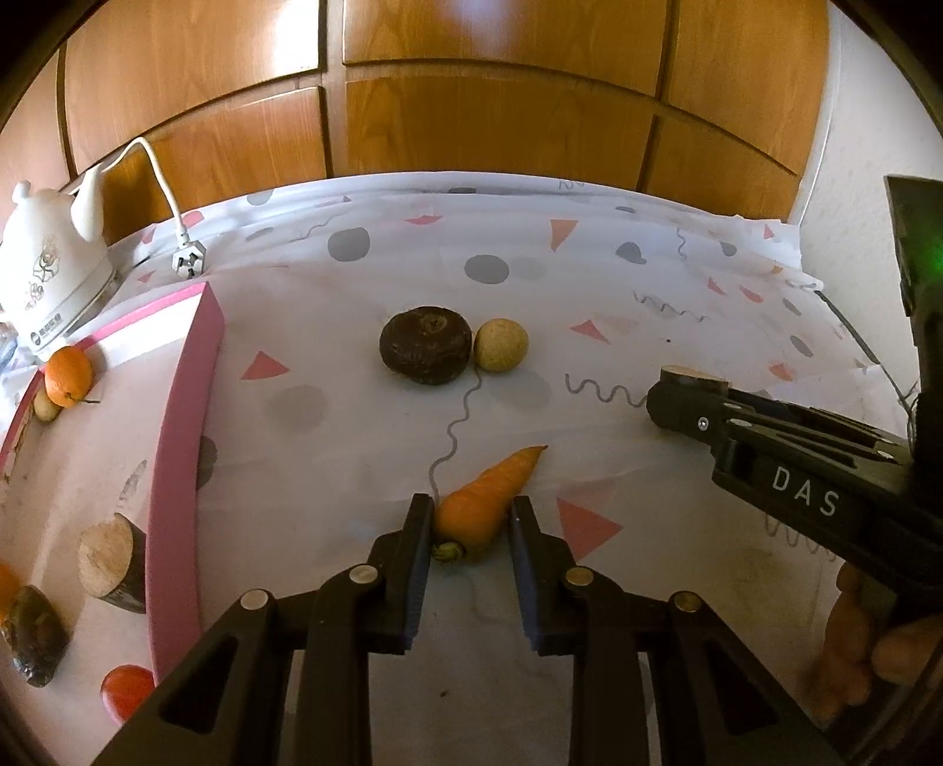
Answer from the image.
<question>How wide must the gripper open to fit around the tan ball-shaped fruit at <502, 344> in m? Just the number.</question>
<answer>0.026</answer>
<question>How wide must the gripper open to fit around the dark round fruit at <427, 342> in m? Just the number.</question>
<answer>0.040</answer>
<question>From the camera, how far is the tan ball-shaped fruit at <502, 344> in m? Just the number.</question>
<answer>0.162</answer>
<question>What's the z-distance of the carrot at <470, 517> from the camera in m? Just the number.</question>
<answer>0.107</answer>
